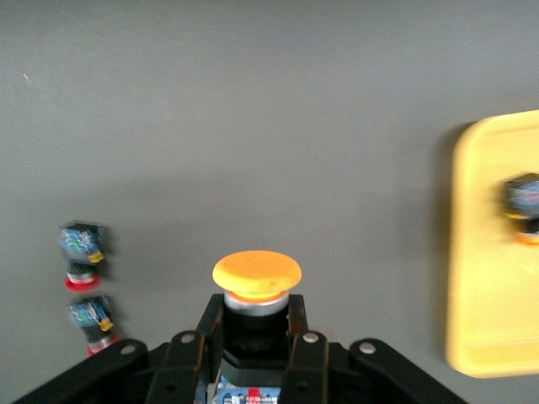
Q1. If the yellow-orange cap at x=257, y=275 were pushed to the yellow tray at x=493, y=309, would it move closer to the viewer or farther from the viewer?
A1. farther

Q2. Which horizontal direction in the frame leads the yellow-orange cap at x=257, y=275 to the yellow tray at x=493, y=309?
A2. right

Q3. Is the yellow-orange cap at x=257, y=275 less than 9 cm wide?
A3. yep

